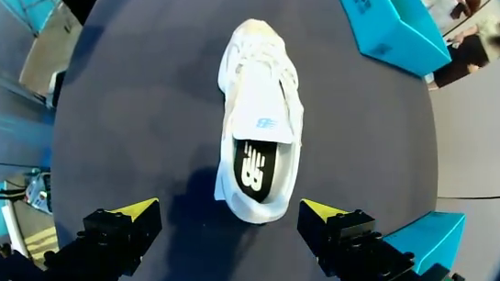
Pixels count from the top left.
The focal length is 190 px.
Q: Taking depth into account, what's the distance between the black insole near <255, 158> and the white shoe near <257, 80>?
A: 14.2 centimeters
B: 6.8 centimeters
C: 20.6 centimeters
D: 9.8 centimeters
A: D
Q: How wide is the tongue near <261, 118> where the fingers would close on it?
A: 3.2 centimeters
B: 1.2 centimeters
C: 5.3 centimeters
D: 2.0 centimeters
A: C
Q: How wide should I open the fingers to get around the white shoe near <257, 80>?
A: 5.8 centimeters
B: 8.5 centimeters
C: 12.4 centimeters
D: 18.3 centimeters
A: B
Q: For this photo, is the tongue near <261, 118> or the black insole near <255, 158> closer to the camera?
A: the black insole
B: the tongue
A: B
